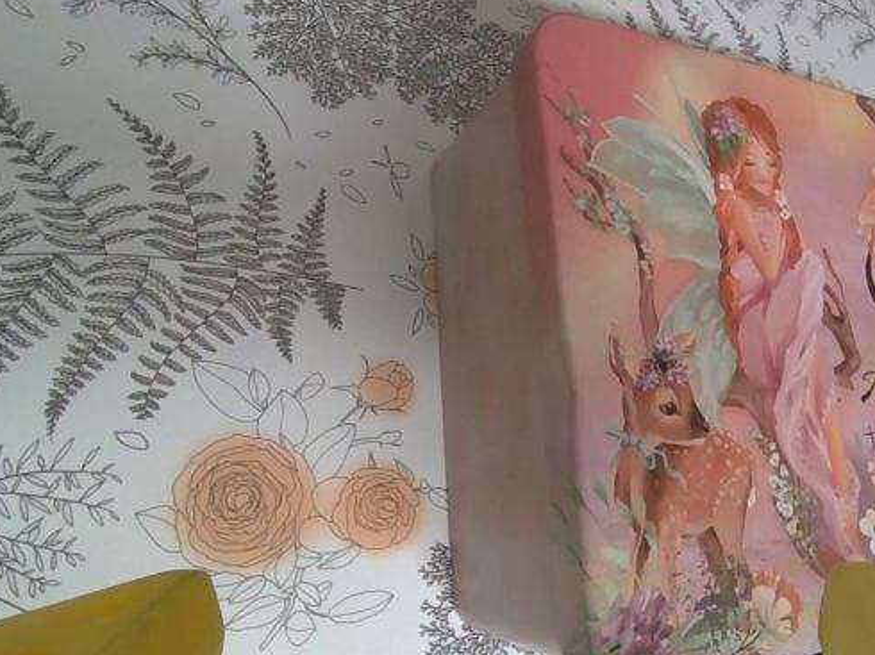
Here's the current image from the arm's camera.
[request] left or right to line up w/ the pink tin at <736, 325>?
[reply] right
